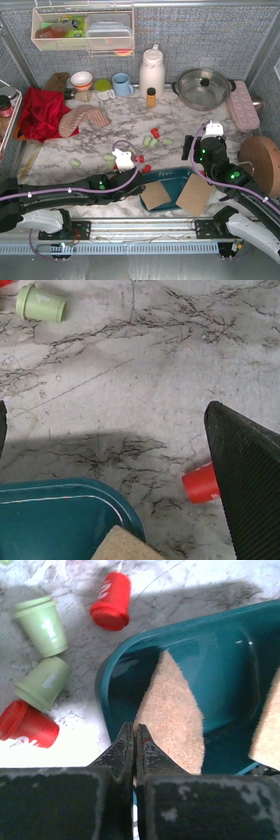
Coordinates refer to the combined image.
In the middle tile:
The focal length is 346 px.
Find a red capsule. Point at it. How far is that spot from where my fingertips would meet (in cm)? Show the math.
Where the fingertips would meet: at (97, 413), depth ≈ 14.9 cm
Red capsule: at (201, 482), depth ≈ 27.7 cm
Ahead = object depth - fingertip depth = 27.7 - 14.9 = 12.8 cm
Right of the fingertips ≈ 7.9 cm
Down from the fingertips ≈ 7.1 cm
Straight-line distance = √(ahead² + right² + down²) = √(12.8² + 7.9² + 7.1²) = 16.6 cm
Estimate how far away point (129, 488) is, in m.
0.305
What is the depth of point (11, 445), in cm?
32.5
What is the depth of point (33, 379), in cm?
33.8
